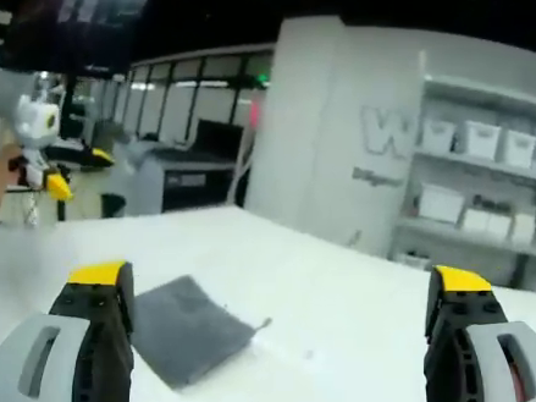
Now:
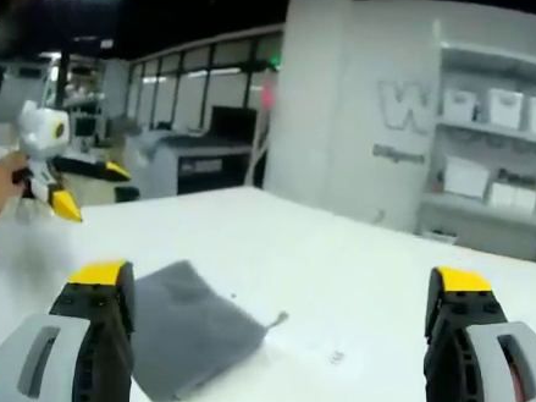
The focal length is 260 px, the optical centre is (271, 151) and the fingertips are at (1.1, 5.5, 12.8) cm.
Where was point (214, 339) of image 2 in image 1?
[208, 337]
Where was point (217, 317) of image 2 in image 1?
[212, 320]
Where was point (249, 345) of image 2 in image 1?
[239, 343]
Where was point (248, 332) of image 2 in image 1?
[239, 334]
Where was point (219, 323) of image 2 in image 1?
[213, 325]
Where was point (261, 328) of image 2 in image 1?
[251, 330]
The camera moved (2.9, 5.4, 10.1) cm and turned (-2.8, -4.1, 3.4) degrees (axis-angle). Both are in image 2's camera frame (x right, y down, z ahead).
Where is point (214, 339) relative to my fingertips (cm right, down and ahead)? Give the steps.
In image 1: (208, 337)
Lens distortion: too large to triangulate
Depth: about 23.3 cm
Right of the camera: about -6.6 cm
Down from the camera: about 21.4 cm
Offset = (right, down, depth) - fingertips = (-6.6, 21.4, 23.3) - (1.1, 5.5, 12.8) = (-7.7, 15.9, 10.5) cm
Would the fingertips close on that exact spot? no
